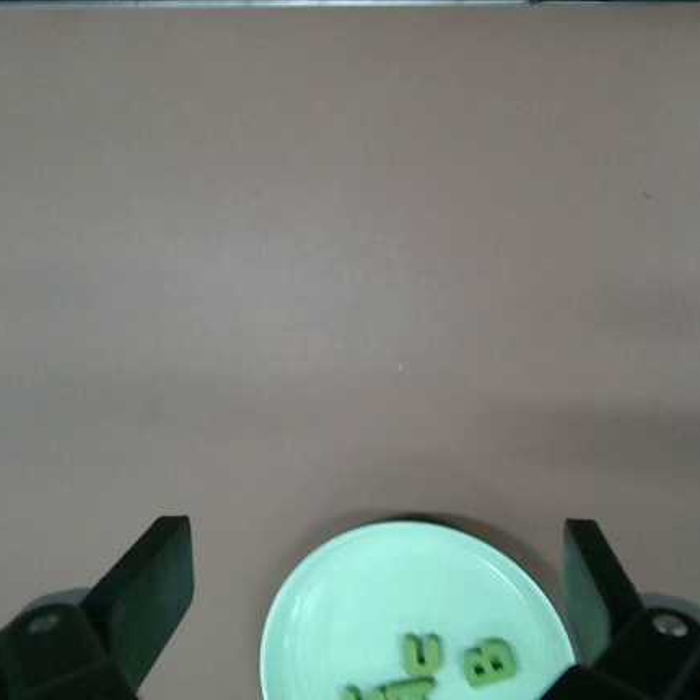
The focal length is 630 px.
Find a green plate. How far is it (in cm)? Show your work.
Pixel: (381, 585)
Edges: (271, 610), (554, 610)
Span in the image = 554 - 271 = 283 px
Real span ~ 17.9 cm
Depth = focal length * real span / span in the image = 630 * 17.9 / 283 = 39.8 cm
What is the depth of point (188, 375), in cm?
43.9
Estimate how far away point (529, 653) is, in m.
0.40
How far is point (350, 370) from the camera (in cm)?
42.1
